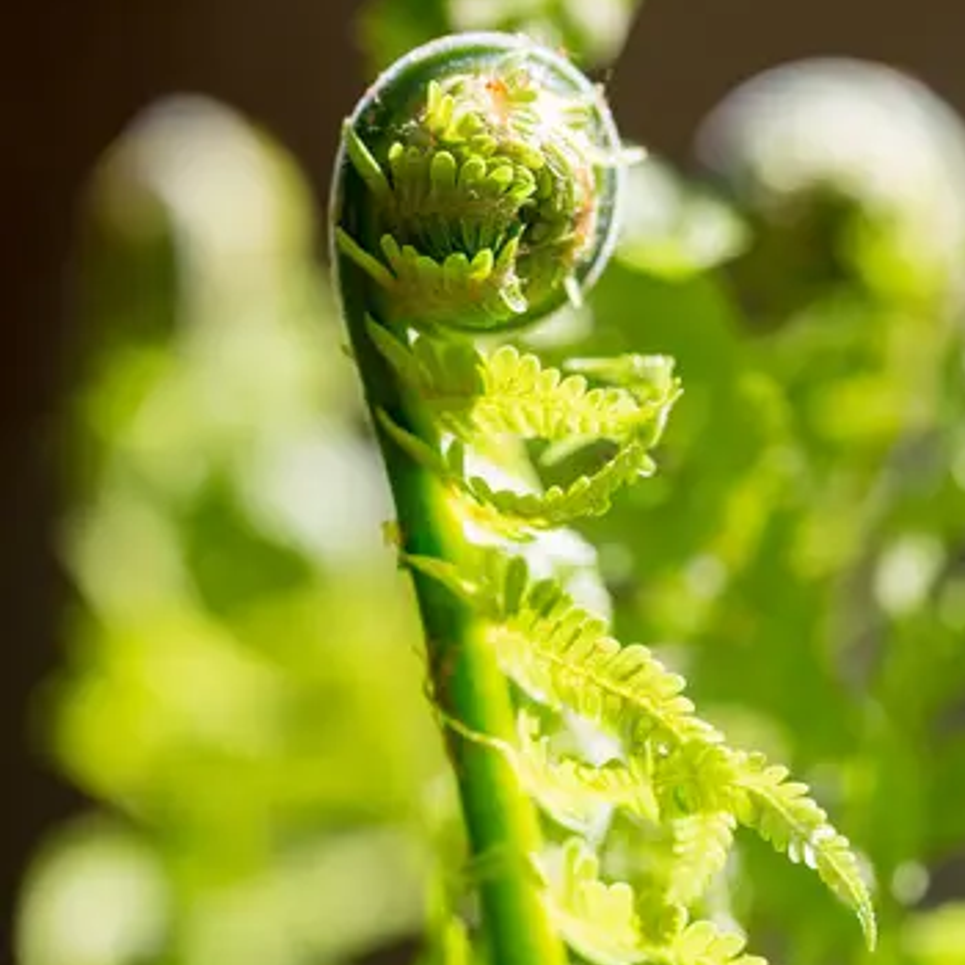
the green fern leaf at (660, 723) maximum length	2.3 inches
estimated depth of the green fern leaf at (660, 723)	14.9 inches
